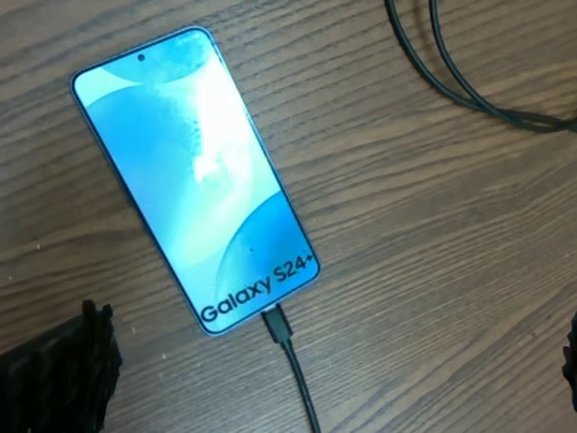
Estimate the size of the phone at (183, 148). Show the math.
True span ≈ 15.6 cm
Edge pixels: (134, 50), (264, 308)
Span in the image = sqrt((264 - 134)^2 + (308 - 50)^2) = 289 px
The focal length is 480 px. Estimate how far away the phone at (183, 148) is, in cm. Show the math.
Depth = focal length * true span / span in the image = 480 * 15.6 / 289 = 25.9 cm
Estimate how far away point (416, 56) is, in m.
0.304
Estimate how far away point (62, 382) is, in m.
0.079
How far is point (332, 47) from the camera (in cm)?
28.9
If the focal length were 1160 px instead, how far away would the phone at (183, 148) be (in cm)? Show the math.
Depth = focal length * true span / span in the image = 1160 * 15.6 / 289 = 62.6 cm
